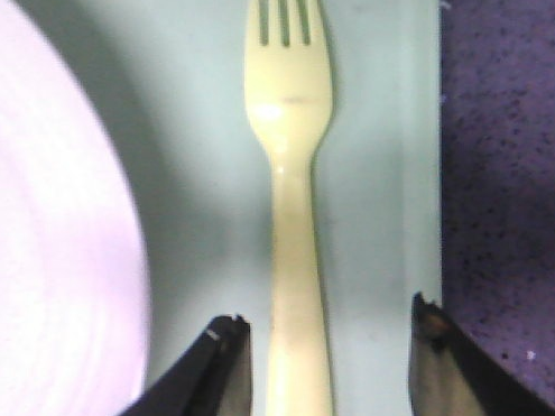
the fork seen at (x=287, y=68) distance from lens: 0.161 meters
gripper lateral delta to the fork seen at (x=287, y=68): 0.012 meters left
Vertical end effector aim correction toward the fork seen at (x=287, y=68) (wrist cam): up
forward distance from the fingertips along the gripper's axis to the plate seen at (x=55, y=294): 0.050 meters
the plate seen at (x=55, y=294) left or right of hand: left
